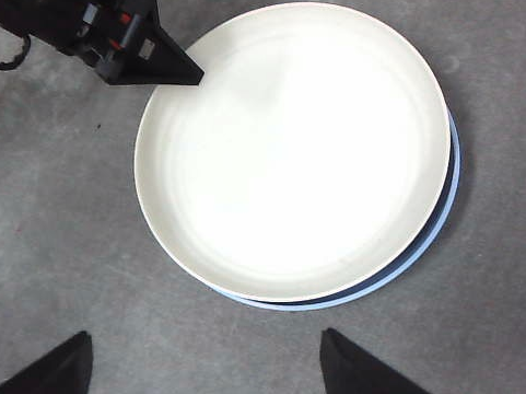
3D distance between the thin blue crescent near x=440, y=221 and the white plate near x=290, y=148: 11.0 centimeters
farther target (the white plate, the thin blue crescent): The white plate
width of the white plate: 20.8 centimeters
